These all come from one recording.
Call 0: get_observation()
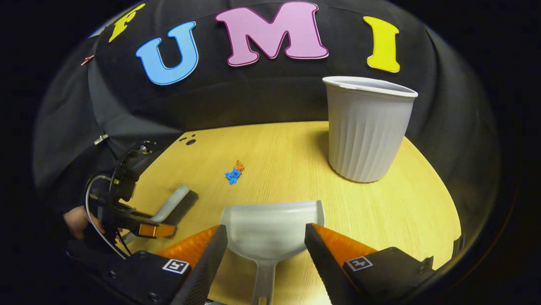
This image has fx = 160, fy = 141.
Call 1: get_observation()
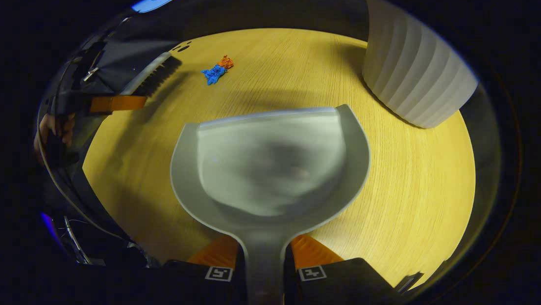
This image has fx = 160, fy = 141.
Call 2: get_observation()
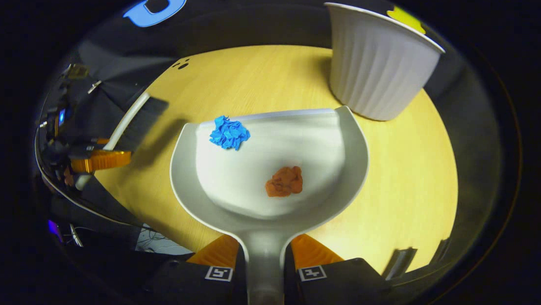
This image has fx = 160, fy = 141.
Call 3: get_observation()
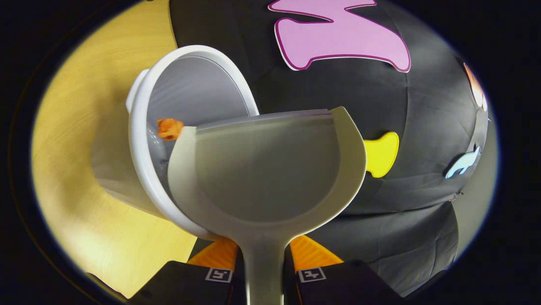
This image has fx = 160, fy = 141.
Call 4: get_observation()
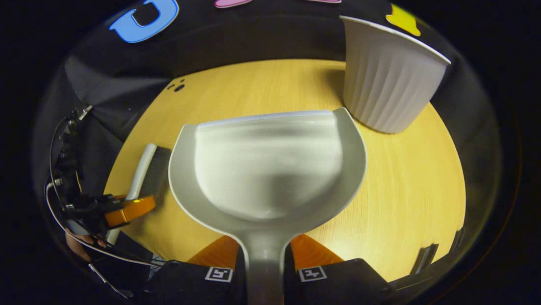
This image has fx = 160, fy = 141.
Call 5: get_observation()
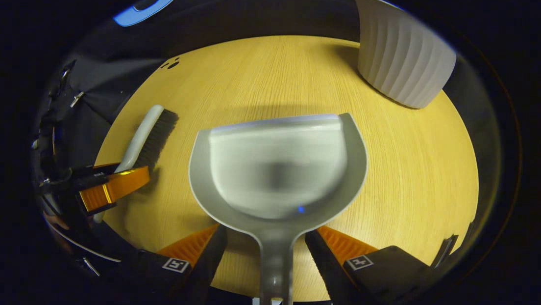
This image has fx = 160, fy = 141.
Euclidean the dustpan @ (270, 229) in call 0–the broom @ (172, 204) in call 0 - 233 millimetres
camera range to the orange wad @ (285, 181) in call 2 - 158 millimetres
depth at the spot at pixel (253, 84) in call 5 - 280 millimetres
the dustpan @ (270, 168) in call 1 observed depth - 163 millimetres
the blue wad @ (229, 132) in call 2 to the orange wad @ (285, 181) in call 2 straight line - 90 millimetres
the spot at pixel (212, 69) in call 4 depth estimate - 560 millimetres
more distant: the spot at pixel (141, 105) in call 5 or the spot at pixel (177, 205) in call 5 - The spot at pixel (141, 105) in call 5
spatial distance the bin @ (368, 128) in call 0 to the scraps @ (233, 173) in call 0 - 346 millimetres
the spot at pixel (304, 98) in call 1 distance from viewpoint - 207 millimetres
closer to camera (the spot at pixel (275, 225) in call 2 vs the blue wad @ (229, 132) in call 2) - The spot at pixel (275, 225) in call 2
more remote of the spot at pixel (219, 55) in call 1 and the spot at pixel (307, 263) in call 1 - The spot at pixel (219, 55) in call 1
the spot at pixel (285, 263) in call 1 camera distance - 74 millimetres
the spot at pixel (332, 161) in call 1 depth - 156 millimetres
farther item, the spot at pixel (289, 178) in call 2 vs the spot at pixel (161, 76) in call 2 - The spot at pixel (161, 76) in call 2
